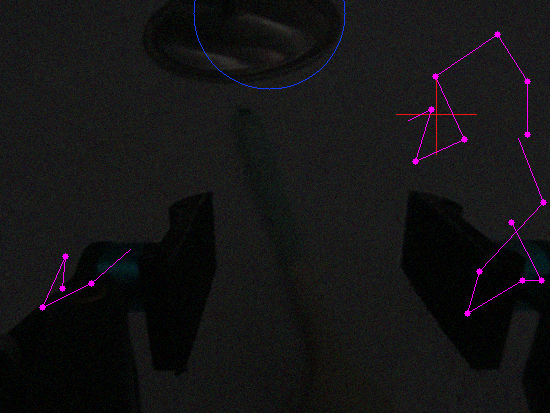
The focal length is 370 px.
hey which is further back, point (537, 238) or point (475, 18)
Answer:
Point (475, 18).
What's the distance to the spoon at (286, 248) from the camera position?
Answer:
16.2 centimetres.
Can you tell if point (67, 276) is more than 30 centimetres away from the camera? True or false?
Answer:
False.
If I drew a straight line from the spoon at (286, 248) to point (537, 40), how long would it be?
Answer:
23.7 centimetres.
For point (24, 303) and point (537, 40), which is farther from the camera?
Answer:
Point (537, 40).
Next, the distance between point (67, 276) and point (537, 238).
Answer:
20.3 centimetres.
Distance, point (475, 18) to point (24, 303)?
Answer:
33.2 centimetres.
